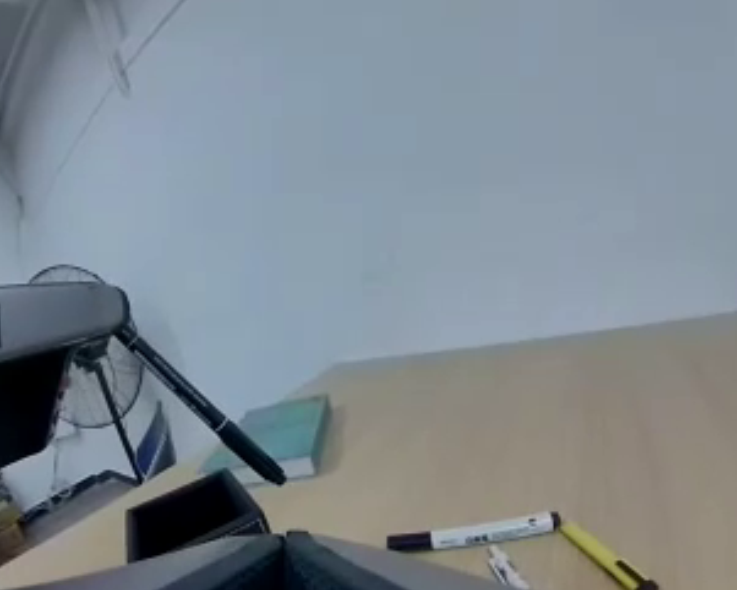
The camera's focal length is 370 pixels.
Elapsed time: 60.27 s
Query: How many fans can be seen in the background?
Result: one
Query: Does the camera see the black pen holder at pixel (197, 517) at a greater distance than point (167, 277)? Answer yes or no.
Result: no
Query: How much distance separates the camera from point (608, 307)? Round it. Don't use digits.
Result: seventy-five centimetres
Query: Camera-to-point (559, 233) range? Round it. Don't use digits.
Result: seventy-seven centimetres
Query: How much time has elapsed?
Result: The elapsed time is 60.27 s.
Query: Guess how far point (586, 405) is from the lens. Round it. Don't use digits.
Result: forty-five centimetres
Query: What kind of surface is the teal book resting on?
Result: It is resting on a light wood-coloured tabletop.
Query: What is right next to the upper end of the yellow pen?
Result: a white marker
